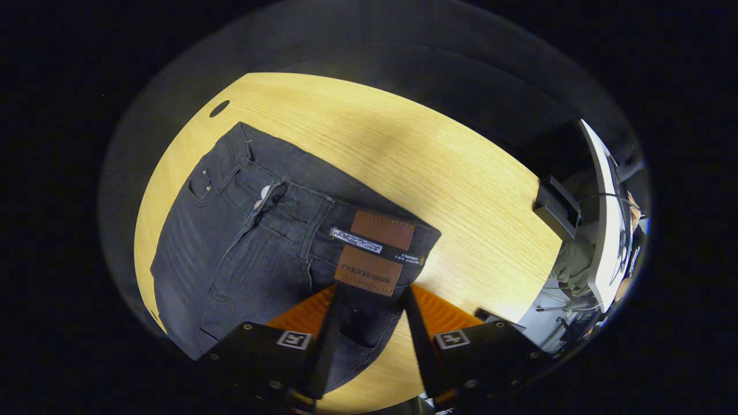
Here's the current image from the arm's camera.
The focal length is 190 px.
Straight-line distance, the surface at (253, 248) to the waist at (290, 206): 6.0 centimetres.
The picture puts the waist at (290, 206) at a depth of 15.7 centimetres.
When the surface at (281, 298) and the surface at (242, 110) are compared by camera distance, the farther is the surface at (242, 110).
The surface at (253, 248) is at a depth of 14.7 centimetres.
